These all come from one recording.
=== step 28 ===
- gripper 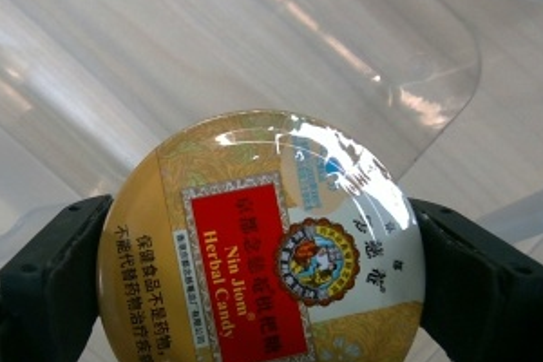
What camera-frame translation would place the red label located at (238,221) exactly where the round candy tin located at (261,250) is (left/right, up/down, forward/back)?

0.4 centimetres to the right, 0.5 centimetres down, 0.0 centimetres back

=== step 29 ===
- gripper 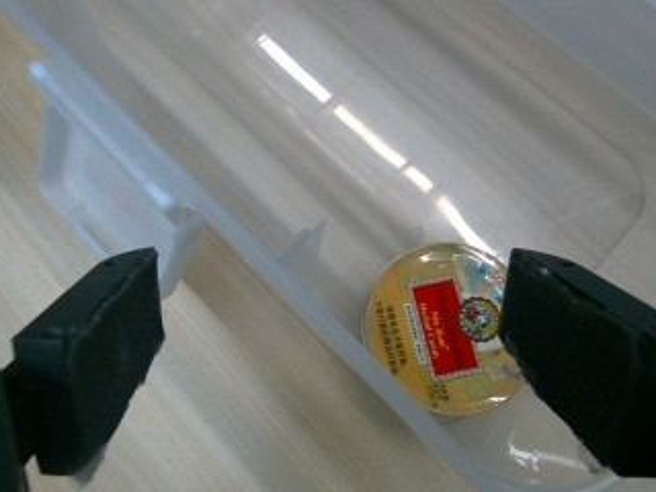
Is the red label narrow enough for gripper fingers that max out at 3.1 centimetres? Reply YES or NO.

YES

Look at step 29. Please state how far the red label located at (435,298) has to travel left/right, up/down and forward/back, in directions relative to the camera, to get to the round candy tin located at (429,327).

0.3 centimetres to the left, 1.1 centimetres down, 0.3 centimetres back

